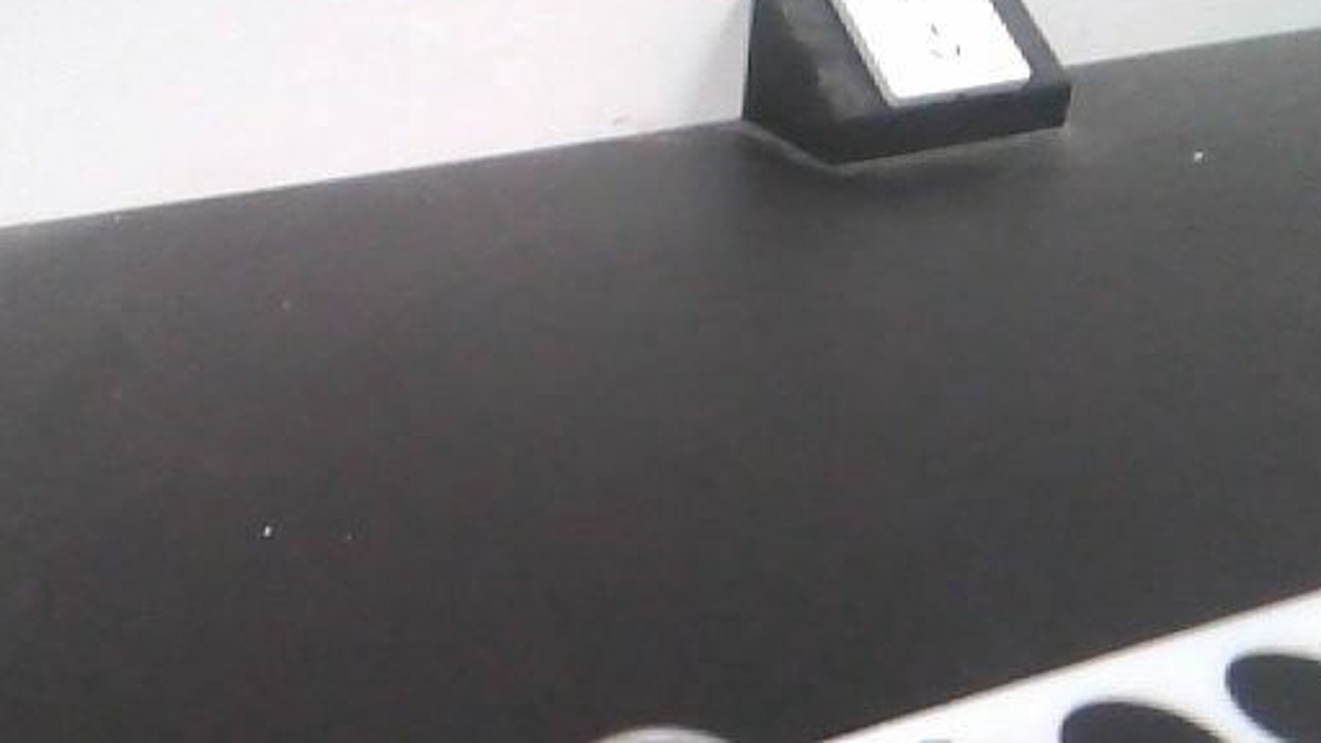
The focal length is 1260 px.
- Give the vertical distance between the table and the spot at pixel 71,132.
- Approx. 3.7 cm
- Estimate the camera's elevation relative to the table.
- Approx. 22.0 cm
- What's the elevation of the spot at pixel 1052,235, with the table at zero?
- Approx. 0.0 cm
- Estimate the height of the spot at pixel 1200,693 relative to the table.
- Approx. 9.8 cm
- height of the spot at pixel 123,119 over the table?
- Approx. 4.0 cm
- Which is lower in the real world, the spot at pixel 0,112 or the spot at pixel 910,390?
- The spot at pixel 910,390
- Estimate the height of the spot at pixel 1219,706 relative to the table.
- Approx. 9.8 cm
